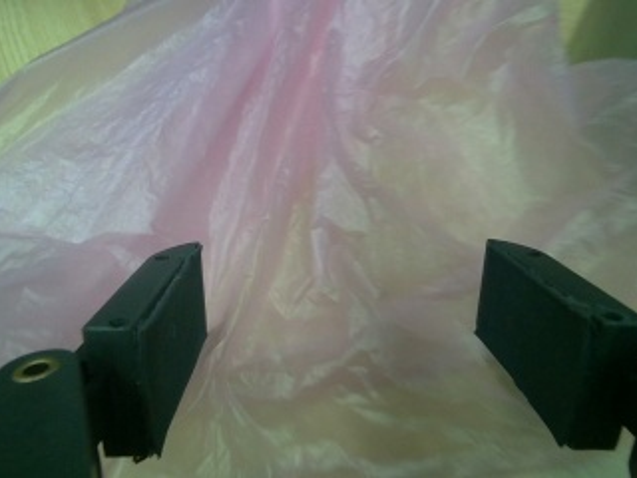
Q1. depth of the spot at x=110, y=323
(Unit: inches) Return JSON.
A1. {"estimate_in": 2.5}

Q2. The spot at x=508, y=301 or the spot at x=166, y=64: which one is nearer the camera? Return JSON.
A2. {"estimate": "spot at x=508, y=301"}

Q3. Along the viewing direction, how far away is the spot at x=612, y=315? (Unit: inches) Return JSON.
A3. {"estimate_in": 2.6}

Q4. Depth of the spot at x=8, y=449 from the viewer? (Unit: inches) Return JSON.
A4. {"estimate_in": 1.8}

